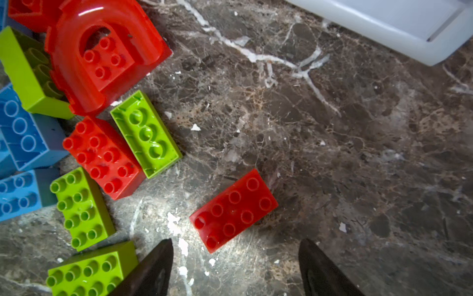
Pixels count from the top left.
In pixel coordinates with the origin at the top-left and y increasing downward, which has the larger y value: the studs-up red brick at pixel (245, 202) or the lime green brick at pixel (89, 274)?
the lime green brick

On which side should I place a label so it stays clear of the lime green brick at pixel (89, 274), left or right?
right

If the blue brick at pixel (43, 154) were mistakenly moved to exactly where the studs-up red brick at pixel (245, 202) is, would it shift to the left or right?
right

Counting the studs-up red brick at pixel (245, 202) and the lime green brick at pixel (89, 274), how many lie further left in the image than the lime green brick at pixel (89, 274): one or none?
none

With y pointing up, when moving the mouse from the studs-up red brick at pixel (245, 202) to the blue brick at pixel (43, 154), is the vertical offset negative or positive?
positive

